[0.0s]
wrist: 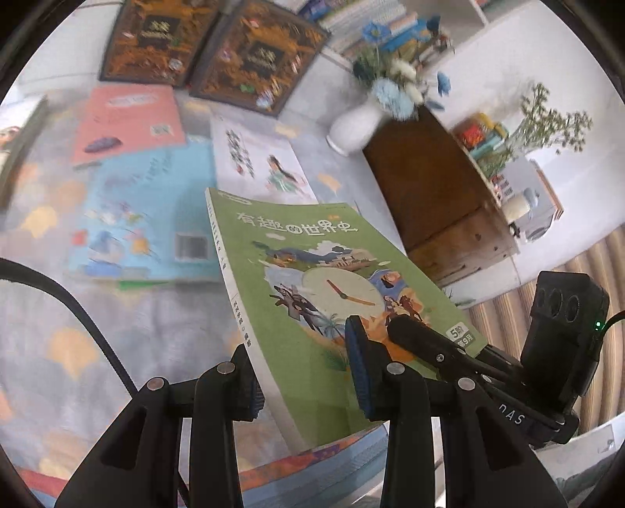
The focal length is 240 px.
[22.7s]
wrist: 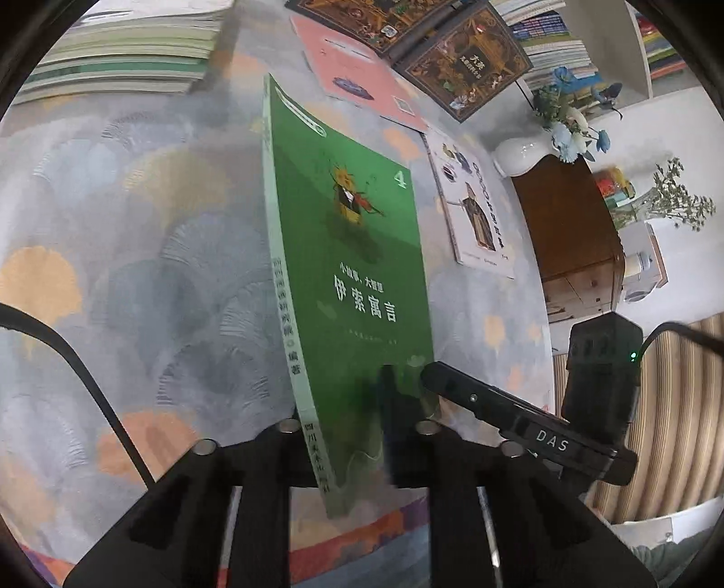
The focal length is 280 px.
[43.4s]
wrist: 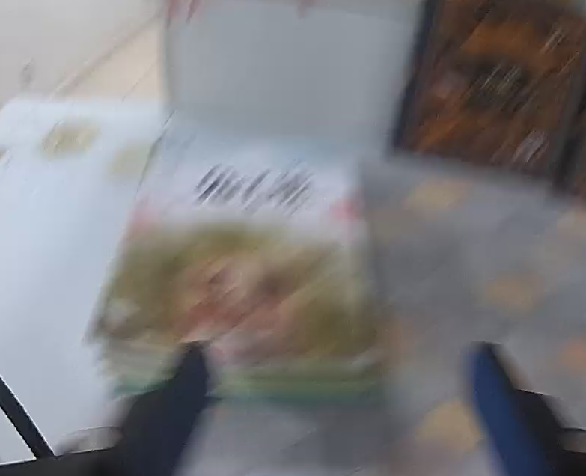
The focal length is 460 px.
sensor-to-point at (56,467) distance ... 0.070 m.
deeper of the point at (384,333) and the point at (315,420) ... The point at (384,333).
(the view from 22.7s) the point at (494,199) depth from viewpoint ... 0.439 m.
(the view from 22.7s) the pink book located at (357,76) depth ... 0.248 m.
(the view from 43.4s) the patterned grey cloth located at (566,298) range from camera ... 0.385 m.
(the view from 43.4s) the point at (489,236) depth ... 0.441 m.
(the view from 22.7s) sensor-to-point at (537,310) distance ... 0.459 m.
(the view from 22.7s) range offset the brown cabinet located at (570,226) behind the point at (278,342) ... 0.392 m.
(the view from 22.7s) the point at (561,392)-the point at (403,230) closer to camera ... The point at (403,230).
